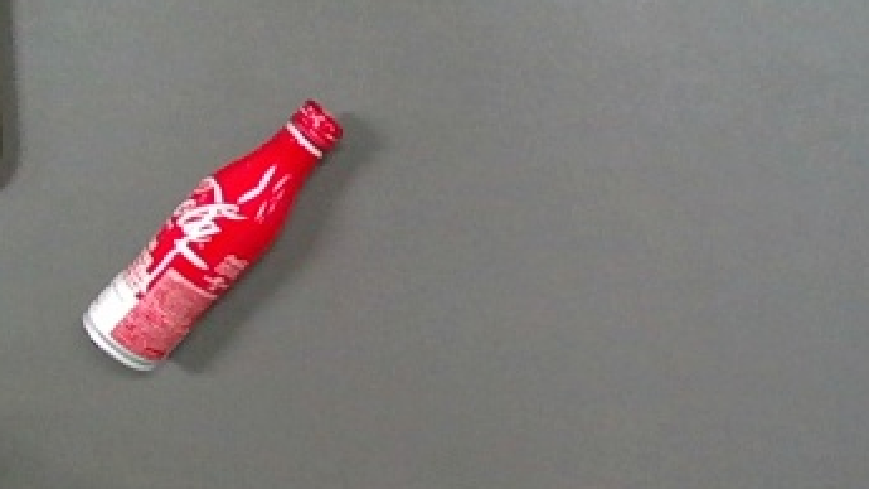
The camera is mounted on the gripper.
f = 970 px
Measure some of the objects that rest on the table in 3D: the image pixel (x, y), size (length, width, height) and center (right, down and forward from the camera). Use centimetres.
- red coca-cola bottle: [235, 215], [18.9, 5.2, 4.8], [-12.4, -0.4, 58.3] cm

